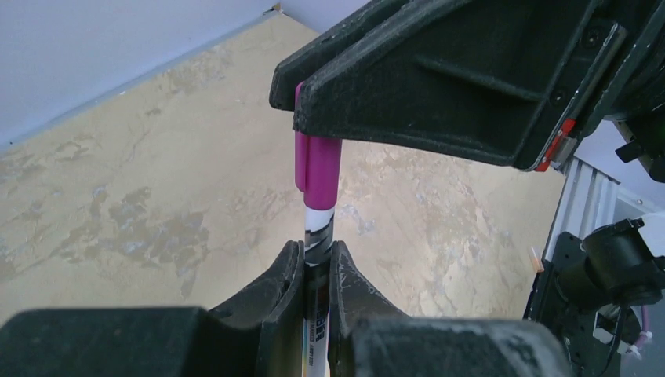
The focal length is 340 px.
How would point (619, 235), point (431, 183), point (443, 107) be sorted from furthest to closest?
1. point (431, 183)
2. point (619, 235)
3. point (443, 107)

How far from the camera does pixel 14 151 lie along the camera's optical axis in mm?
459

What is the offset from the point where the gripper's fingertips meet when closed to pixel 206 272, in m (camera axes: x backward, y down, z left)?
(-0.267, 0.075, 0.154)

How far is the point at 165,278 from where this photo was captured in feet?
1.318

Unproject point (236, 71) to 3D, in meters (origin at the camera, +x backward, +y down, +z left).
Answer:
(-0.635, -0.228, 0.190)

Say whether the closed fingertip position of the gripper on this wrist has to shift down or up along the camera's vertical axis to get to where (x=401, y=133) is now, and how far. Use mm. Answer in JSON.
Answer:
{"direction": "up", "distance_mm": 42}

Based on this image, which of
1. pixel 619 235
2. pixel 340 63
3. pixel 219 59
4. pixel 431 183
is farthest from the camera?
pixel 219 59

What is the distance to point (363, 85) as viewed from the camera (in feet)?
0.296

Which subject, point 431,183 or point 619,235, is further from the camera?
point 431,183

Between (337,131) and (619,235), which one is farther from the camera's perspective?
(619,235)

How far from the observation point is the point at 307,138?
99mm

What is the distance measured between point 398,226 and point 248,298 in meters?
0.438

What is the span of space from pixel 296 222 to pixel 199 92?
11.98 inches

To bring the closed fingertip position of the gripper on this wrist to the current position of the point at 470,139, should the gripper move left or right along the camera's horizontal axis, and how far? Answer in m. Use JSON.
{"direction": "right", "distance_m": 0.054}

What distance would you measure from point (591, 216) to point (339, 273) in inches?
25.71

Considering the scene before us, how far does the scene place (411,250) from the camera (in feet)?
1.594

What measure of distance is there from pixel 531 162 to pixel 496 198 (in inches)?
19.75

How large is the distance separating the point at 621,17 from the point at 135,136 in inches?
22.37

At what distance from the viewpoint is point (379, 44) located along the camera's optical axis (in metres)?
0.087

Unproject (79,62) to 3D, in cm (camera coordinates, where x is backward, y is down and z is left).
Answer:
(-51.0, -19.7, 39.3)

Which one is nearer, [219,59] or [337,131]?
[337,131]

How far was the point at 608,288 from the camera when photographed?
1.261ft

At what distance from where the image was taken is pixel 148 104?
21.66 inches

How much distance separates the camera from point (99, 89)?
553mm

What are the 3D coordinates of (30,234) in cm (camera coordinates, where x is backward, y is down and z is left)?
(-40.2, 5.1, 36.8)

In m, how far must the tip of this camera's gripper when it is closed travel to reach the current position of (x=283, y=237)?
0.321

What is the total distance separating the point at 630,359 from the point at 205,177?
2.069ft
